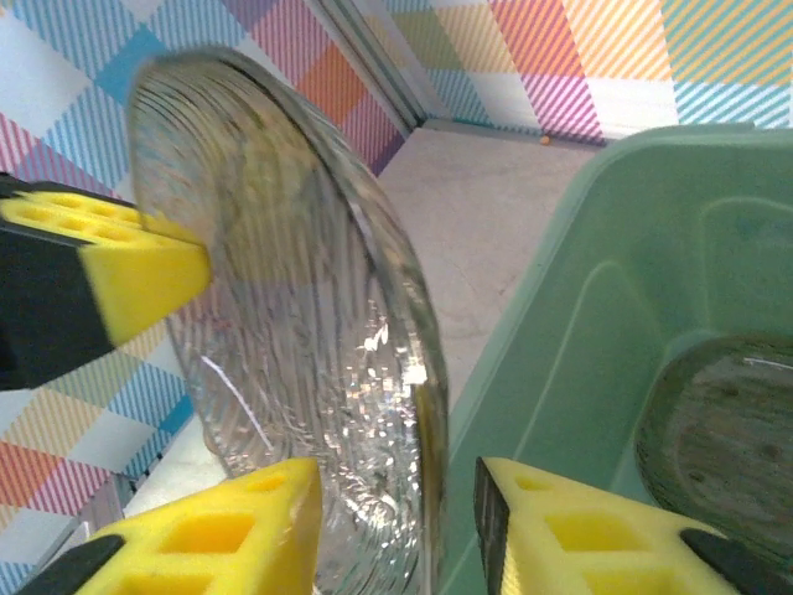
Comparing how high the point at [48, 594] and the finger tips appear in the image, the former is lower.
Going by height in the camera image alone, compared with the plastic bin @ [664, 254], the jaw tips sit lower.
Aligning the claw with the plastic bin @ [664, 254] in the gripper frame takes 0.170 metres right and 0.037 metres down.
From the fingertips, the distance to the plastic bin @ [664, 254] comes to 0.280 metres.
